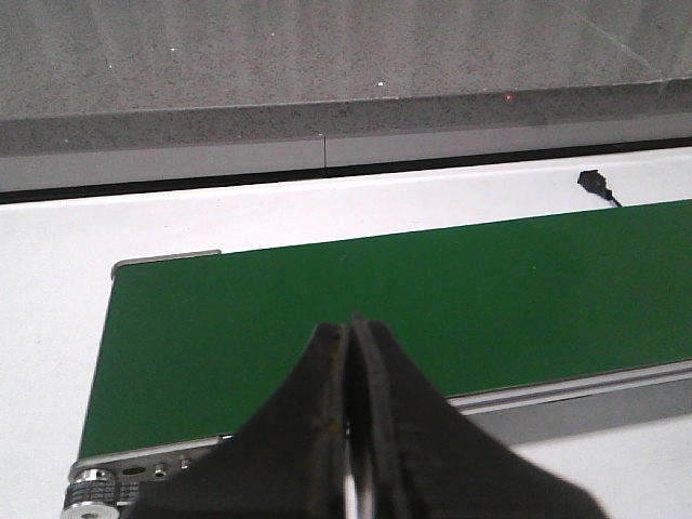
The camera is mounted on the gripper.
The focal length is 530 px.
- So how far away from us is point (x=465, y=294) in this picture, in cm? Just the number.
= 37.9
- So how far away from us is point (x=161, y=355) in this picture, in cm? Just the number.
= 33.9
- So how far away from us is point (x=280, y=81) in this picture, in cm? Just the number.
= 57.1
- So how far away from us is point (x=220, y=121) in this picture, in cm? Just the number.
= 53.8
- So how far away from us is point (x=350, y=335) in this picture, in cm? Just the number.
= 11.7
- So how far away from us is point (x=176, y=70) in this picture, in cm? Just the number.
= 58.0
